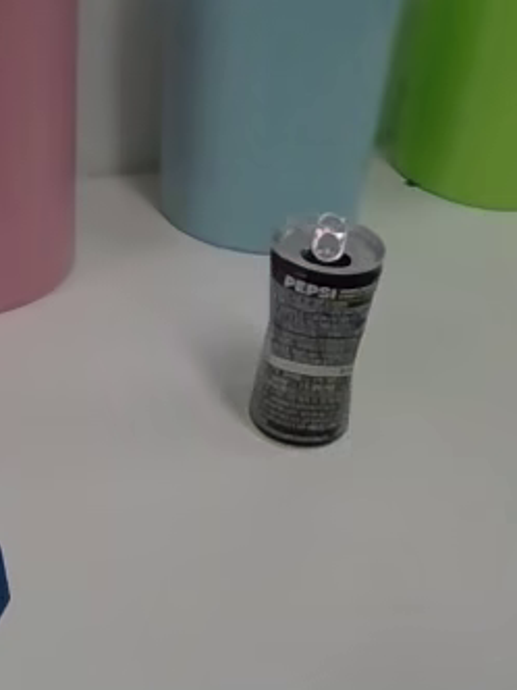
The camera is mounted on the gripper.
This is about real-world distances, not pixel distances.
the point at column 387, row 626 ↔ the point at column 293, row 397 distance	114 millimeters
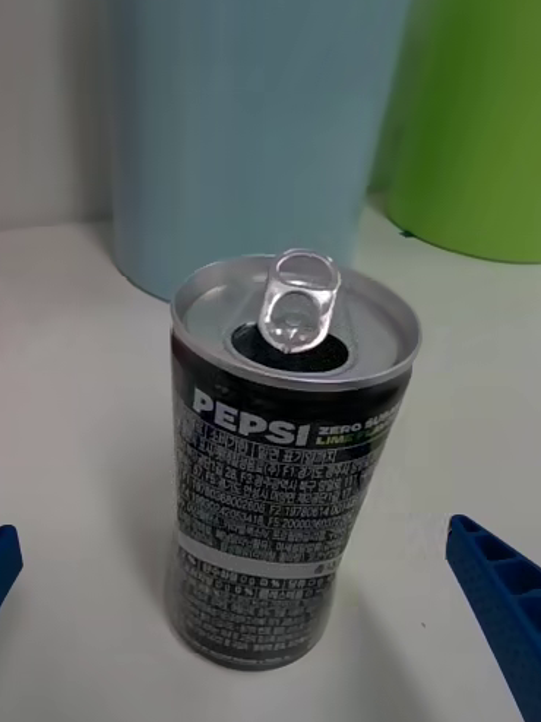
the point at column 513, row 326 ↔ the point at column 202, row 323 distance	283 millimeters
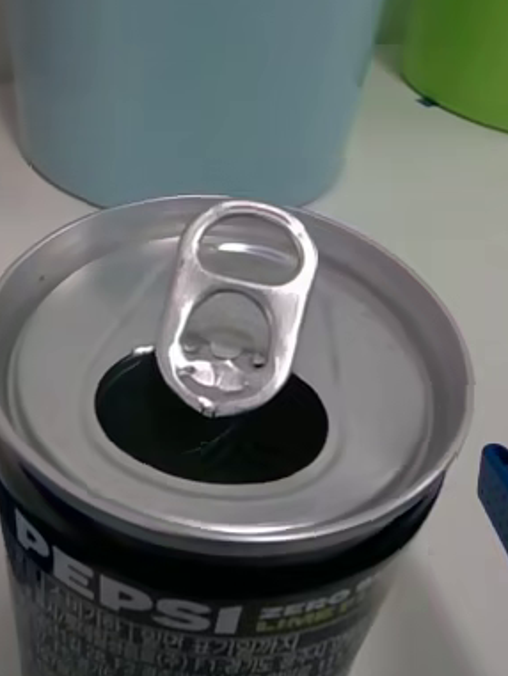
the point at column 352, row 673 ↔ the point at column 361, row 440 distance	101 millimeters
